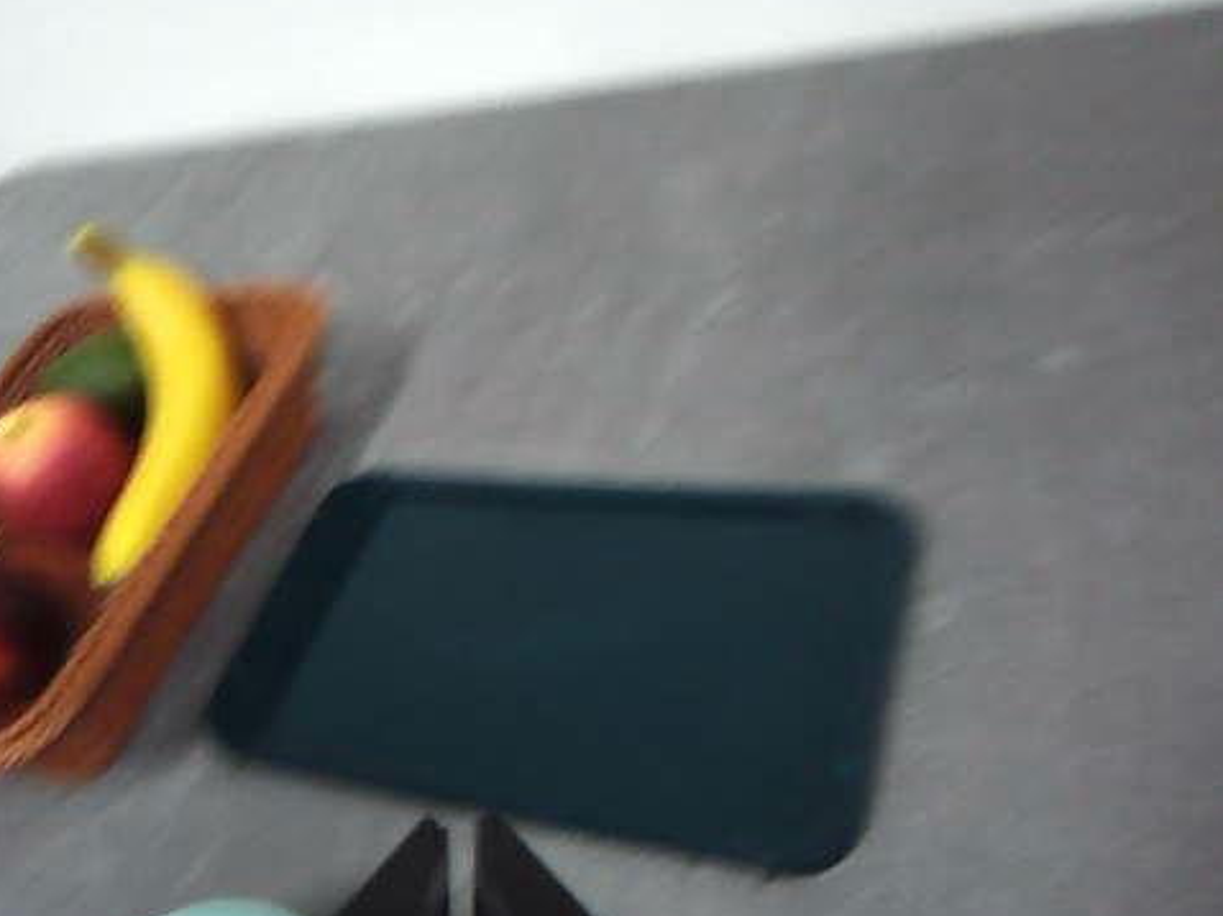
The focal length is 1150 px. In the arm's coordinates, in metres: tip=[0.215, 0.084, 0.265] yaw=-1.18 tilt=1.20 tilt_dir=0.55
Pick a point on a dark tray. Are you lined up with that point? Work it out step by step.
Dark tray: pixel (579, 656)
Where the gripper would land, going straight down: below the picture
Error right in the picture ≈ -0.041 m
Error up in the picture ≈ 0.230 m
Picture right, in the arm's axes = (cos(yaw), sin(yaw)) = (cos(-1.18), sin(-1.18)) = (0.381, -0.925)
Picture up, in the arm's axes = (-sin(yaw), cos(yaw)) = (0.925, 0.381)
Move = error right * picture right + error up * picture up = -0.041 * (0.381, -0.925) + 0.230 * (0.925, 0.381) = (0.197, 0.126) m
Goal = tip + move = (0.215, 0.084) + (0.197, 0.126) = (0.412, 0.210) m
Distance to move = sqrt(0.197^2 + 0.126^2) = 0.234 m
Lined up (within 0.02 m)? 0.234 >= 0.02, so no
